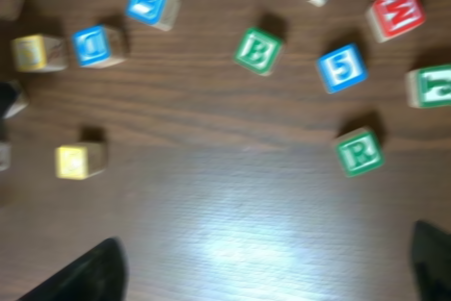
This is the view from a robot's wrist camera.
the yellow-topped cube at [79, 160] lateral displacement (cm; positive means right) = -17.1
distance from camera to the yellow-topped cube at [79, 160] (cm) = 32.1
